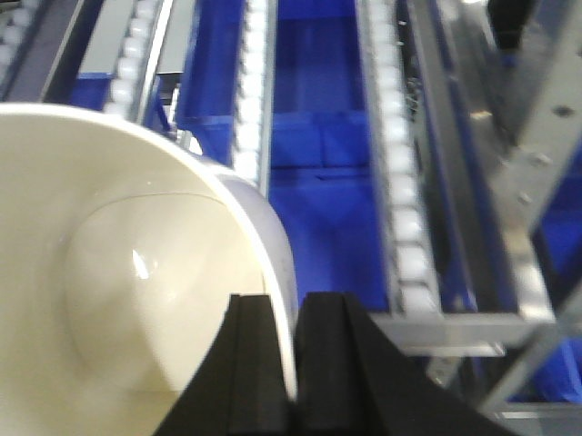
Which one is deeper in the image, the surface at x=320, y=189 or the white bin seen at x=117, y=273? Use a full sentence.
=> From the camera's viewpoint, the farther of the white bin seen at x=117, y=273 and the surface at x=320, y=189 is the surface at x=320, y=189.
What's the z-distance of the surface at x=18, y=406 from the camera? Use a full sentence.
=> In this image, the depth of the surface at x=18, y=406 is roughly 149 millimeters.
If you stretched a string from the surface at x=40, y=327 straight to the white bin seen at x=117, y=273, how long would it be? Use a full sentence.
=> The distance of the surface at x=40, y=327 from the white bin seen at x=117, y=273 is about 32 millimeters.
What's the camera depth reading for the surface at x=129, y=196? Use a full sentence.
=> The surface at x=129, y=196 lies at roughly 174 millimeters from the camera.
